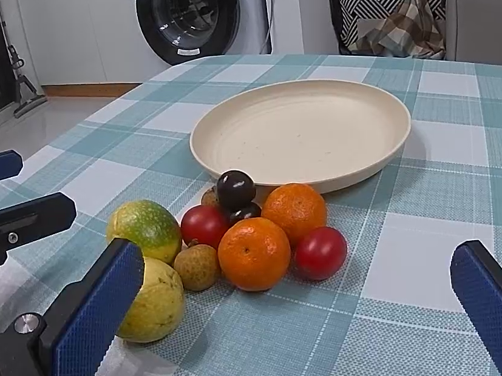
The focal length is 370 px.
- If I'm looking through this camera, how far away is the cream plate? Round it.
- ~35 centimetres
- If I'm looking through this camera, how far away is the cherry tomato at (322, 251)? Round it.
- ~20 centimetres
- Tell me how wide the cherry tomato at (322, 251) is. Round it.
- ~3 centimetres
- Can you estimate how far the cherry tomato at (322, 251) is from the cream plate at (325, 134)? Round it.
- ~17 centimetres
